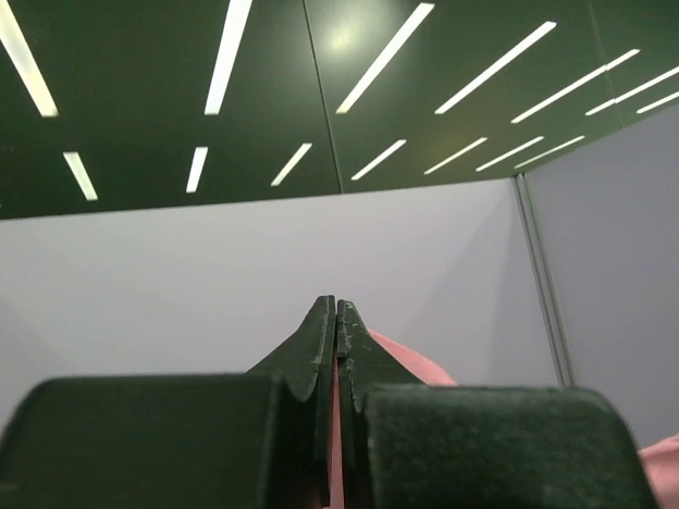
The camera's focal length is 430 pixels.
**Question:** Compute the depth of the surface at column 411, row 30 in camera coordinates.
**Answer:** I'd say 175.1 centimeters.

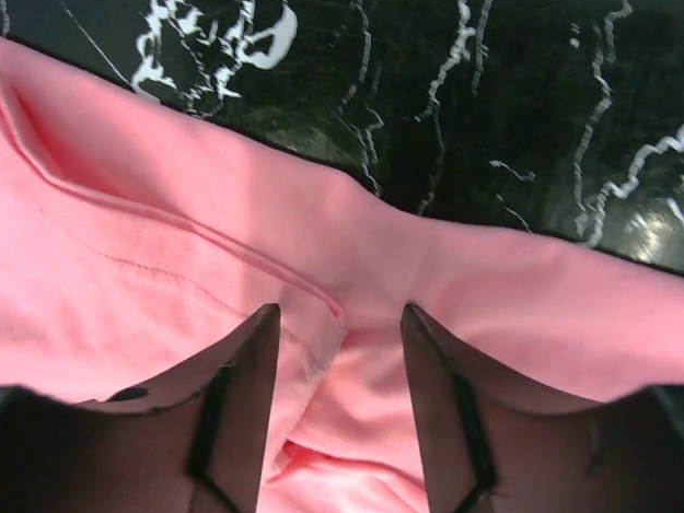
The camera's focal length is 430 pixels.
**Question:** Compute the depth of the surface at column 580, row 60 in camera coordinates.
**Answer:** I'd say 11.8 centimeters.

